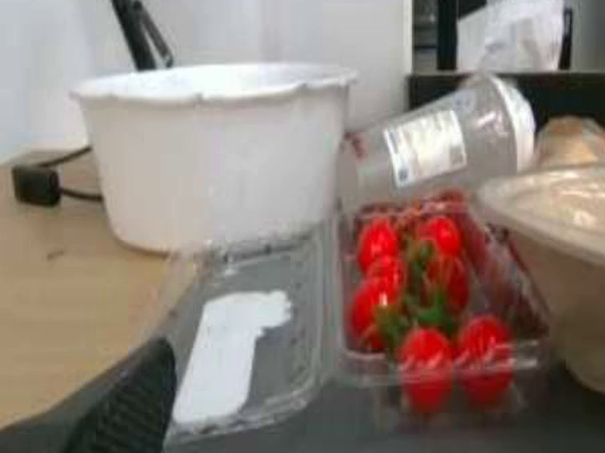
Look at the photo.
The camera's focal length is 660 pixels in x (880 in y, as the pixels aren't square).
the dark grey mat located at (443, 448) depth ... 25.4cm
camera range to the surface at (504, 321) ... 29.8cm
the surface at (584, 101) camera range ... 67.5cm
